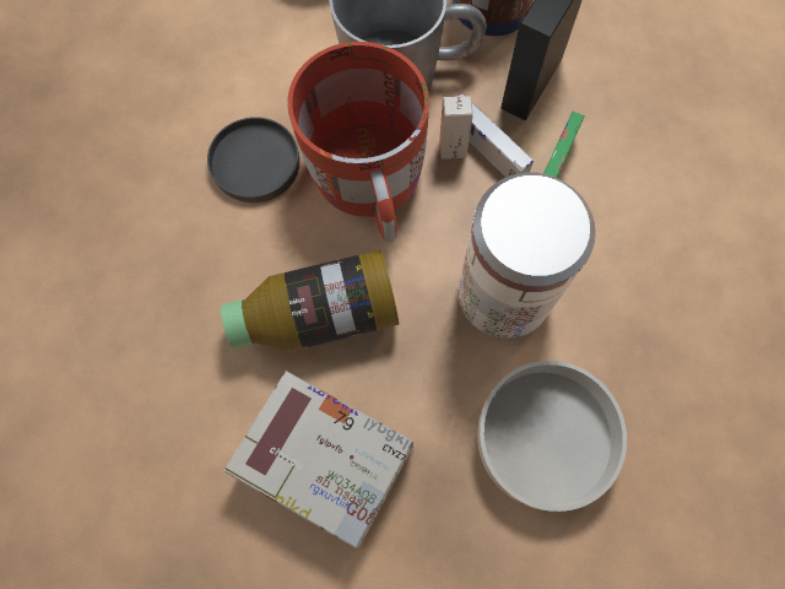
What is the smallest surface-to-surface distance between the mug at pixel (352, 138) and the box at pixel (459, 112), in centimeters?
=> 1.2
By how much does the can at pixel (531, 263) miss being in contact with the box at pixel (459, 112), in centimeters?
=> 7.8
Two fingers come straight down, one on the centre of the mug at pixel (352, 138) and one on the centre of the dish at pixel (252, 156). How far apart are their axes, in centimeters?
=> 8.3
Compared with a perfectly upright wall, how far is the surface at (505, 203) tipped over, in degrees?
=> 90
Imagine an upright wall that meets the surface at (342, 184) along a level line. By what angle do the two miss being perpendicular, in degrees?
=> 89
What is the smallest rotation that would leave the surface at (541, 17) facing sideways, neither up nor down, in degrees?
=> 90
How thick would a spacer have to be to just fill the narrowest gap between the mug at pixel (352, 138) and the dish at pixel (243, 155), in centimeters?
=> 0.9
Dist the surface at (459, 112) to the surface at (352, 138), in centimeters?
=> 9.6
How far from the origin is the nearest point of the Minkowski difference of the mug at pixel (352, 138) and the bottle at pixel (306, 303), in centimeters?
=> 0.7
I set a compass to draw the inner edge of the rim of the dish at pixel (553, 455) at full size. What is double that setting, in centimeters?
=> 8.7
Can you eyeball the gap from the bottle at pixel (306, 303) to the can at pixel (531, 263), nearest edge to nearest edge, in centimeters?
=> 4.5
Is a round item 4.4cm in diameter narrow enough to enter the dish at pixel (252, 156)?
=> yes
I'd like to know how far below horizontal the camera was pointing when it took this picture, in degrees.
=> 72
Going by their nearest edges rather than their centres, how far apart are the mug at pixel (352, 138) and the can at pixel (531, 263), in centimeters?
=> 4.7
